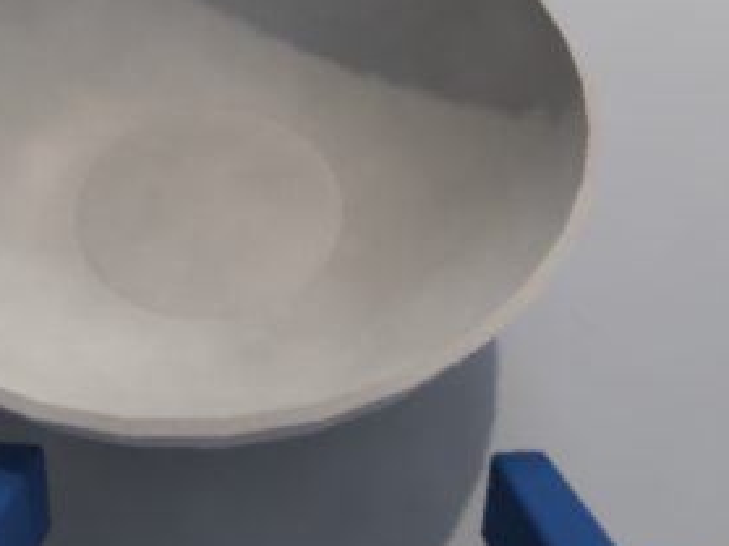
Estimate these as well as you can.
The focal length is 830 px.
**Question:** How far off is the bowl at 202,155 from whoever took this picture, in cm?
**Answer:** about 22.4 cm

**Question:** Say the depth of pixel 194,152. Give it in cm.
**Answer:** about 22.4 cm

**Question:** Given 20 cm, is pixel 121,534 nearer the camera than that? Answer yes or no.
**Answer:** yes

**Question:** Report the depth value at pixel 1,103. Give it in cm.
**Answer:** about 21.0 cm

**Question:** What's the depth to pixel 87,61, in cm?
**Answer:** about 22.8 cm

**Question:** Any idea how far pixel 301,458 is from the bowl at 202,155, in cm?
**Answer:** about 9.1 cm

